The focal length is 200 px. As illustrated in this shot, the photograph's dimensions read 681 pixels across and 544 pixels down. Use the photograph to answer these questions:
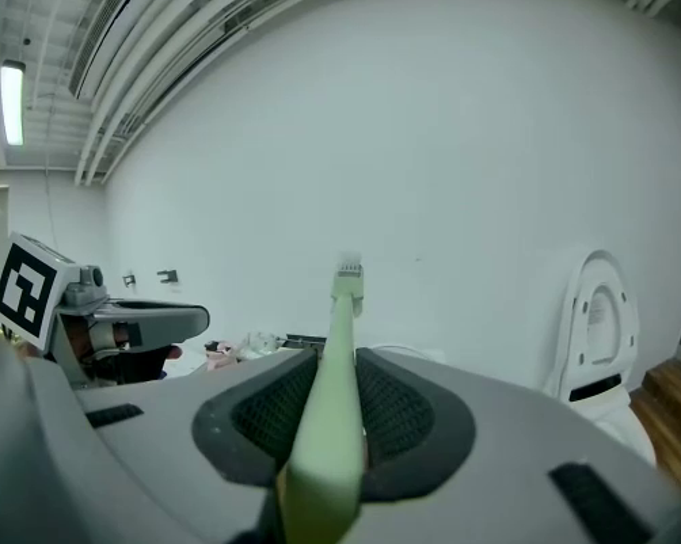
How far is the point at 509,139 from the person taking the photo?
0.558 m

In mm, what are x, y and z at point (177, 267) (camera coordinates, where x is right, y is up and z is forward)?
(-1324, 6, 1394)

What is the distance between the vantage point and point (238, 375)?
0.077m

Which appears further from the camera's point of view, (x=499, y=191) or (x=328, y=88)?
(x=328, y=88)

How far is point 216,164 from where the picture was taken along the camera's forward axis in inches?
41.61

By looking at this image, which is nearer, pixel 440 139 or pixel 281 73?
pixel 440 139

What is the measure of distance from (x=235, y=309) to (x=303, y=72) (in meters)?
1.419

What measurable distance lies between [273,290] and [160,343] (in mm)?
948

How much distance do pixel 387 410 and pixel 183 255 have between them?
1.747 metres

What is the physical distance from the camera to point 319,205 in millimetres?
878

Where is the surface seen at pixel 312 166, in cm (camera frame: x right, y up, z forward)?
(-12.6, 48.1, 85.0)

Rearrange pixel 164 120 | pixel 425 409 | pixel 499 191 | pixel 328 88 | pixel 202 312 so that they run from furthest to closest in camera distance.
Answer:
pixel 164 120 → pixel 328 88 → pixel 499 191 → pixel 202 312 → pixel 425 409

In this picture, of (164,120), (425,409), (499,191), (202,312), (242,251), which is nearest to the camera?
(425,409)

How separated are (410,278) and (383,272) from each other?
114 millimetres

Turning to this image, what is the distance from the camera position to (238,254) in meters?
1.106

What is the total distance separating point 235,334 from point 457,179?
148.9cm

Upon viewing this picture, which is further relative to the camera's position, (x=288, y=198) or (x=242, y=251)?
(x=242, y=251)

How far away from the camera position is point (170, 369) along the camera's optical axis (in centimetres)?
112.2

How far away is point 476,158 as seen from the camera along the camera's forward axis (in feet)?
2.047

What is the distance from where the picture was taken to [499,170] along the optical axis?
0.604 m

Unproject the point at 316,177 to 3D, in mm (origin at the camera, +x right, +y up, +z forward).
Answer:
(-106, 427, 855)

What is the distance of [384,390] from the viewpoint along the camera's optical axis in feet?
0.280

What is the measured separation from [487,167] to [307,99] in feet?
2.844
